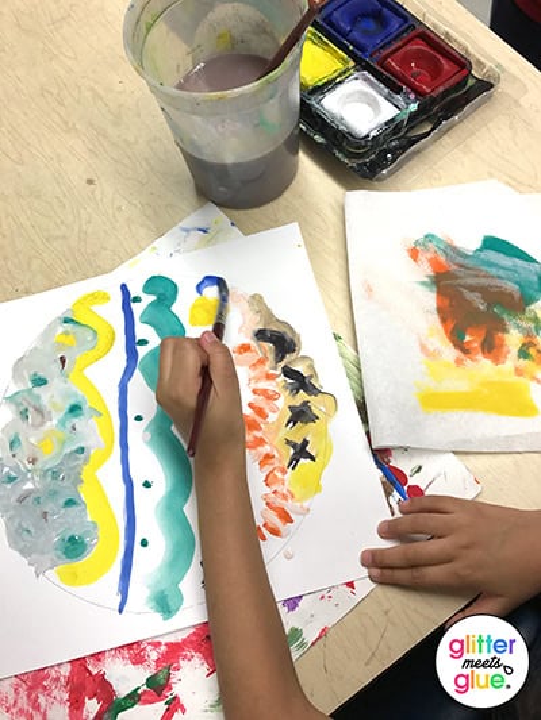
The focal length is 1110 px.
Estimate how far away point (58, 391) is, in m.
0.813
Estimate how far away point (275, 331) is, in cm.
81.0
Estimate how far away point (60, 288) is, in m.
0.845
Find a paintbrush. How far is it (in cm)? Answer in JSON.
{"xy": [206, 373], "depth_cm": 77.8}
